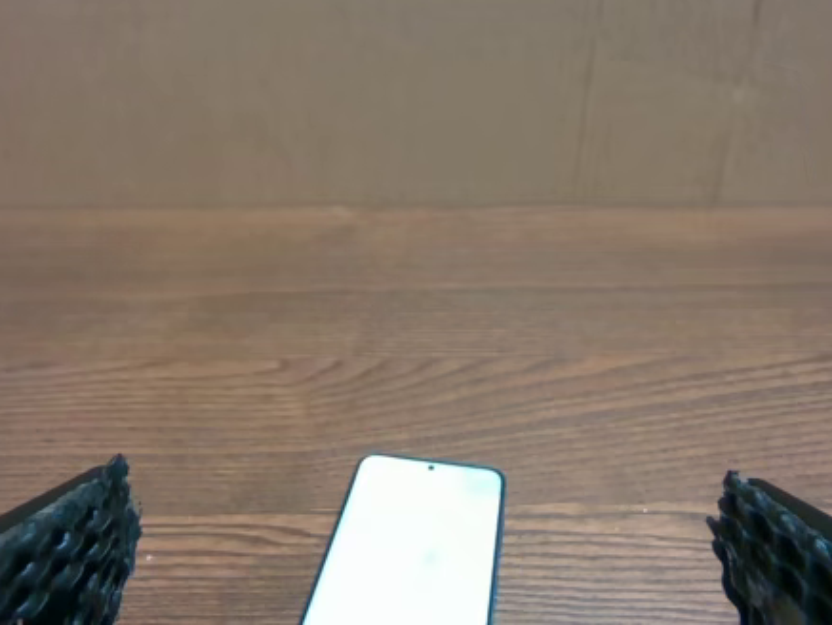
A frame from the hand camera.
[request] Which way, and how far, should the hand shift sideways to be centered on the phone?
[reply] 10mm left.
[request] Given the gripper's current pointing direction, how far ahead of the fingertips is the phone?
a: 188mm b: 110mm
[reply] b
